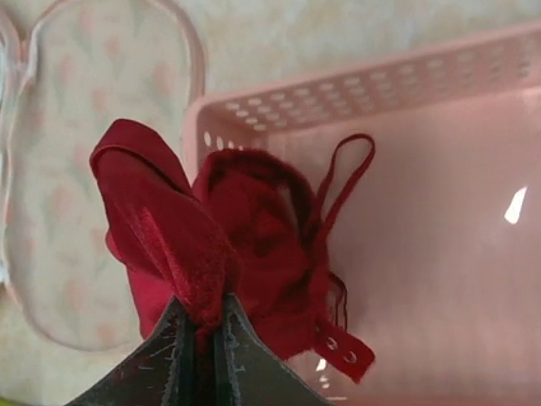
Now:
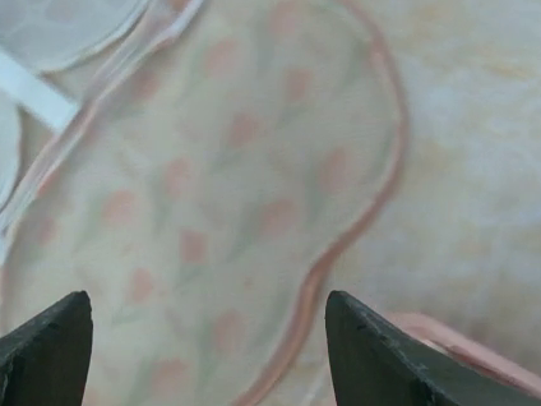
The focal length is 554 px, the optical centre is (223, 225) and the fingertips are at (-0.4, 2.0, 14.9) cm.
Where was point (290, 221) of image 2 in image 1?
[157, 128]
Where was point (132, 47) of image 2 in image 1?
[10, 99]
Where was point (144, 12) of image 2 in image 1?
[5, 75]
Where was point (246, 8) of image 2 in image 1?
[64, 29]
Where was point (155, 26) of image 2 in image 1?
[17, 78]
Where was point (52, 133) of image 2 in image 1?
out of view
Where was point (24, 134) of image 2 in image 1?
out of view
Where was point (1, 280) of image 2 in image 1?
[15, 292]
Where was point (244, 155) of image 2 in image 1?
[109, 112]
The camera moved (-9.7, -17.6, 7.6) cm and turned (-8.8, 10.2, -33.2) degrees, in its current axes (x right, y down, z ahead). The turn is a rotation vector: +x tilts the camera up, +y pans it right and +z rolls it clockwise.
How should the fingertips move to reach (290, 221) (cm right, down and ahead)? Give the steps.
In image 1: (157, 128)
Lens distortion: small
Without the rotation = (157, 128) rotated by (8.8, -10.2, 33.2) degrees = (149, -14)
Shift in y = -14 - 221 = -235 px
Pixels from centre = -14 - 225 = -239 px
Depth = (focal length * move down - pixels from centre * move ahead) / shift = (554 * (-17.6) - (-239) * 7.6) / (-235) = (-9750.4 - (-1816.4)) / (-235) = -7934 / (-235) = 33.8 cm
Right of the camera = (x - centre x) * depth / focal length = (290 - 223) * 33.8 / 554 = 4.1 cm
Down from the camera = (y - centre y) * depth / focal length = (221 - 225) * 33.8 / 554 = -0.2 cm
Offset = (right, down, depth) - fingertips = (4.1, -0.2, 33.8) - (-0.4, 2.0, 14.9) = (4.5, -2.2, 18.9) cm
Would closing now pinch that exact spot? no
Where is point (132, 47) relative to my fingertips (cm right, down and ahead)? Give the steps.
In image 1: (10, 99)
Lens distortion: small
Without the rotation = (10, 99) rotated by (8.8, -10.2, 33.2) degrees = (24, -147)
Shift in y = -147 - 47 = -194 px
Pixels from centre = -147 - 225 = -372 px
Depth = (focal length * move down - pixels from centre * move ahead) / shift = (554 * (-17.6) - (-372) * 7.6) / (-194) = (-9750.4 - (-2827.2)) / (-194) = -6923.2 / (-194) = 35.7 cm
Right of the camera = (x - centre x) * depth / focal length = (132 - 223) * 35.7 / 554 = -5.9 cm
Down from the camera = (y - centre y) * depth / focal length = (47 - 225) * 35.7 / 554 = -11.5 cm
Offset = (right, down, depth) - fingertips = (-5.9, -11.5, 35.7) - (-0.4, 2.0, 14.9) = (-5.5, -13.5, 20.8) cm
Would closing now pinch that exact spot? no
